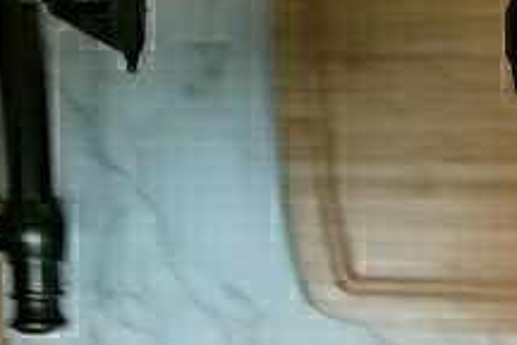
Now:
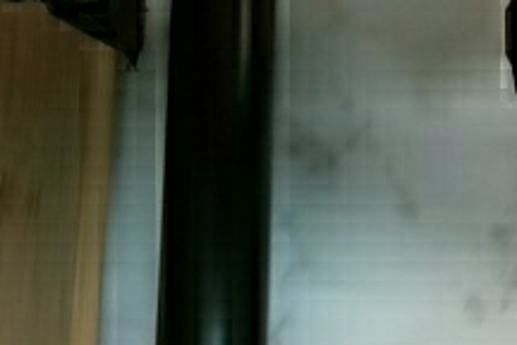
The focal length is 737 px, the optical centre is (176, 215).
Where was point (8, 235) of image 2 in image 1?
out of view
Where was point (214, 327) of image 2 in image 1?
[26, 83]
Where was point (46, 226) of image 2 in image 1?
out of view
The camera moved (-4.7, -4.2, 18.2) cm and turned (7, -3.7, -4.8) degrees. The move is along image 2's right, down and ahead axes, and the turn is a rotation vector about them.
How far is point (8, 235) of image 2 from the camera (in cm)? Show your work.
In image 1: out of view, so can't triangulate
Depth ≈ 16.4 cm
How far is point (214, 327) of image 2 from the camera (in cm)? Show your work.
In image 1: (26, 83)
Lens distortion: small
Without the rotation = (26, 83) rotated by (-7, 3.7, 4.8) degrees = (84, 165)
Shift in y = 165 - 327 = -162 px
Pixels from centre = 165 - 215 = -50 px
Depth = (focal length × move down - pixels from centre × move ahead) / shift = (737 × (-4.2) - (-50) × 18.2) / (-162) = (-3095.4 - (-910)) / (-162) = -2185.4 / (-162) = 13.5 cm
